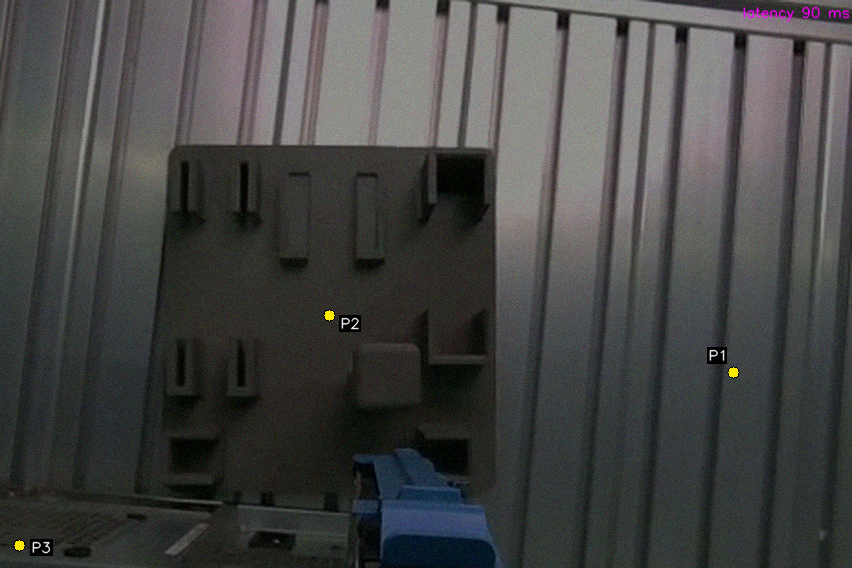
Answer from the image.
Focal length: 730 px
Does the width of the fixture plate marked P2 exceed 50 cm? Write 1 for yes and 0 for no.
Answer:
0
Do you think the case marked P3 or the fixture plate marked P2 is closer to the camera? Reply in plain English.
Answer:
The case is nearer.
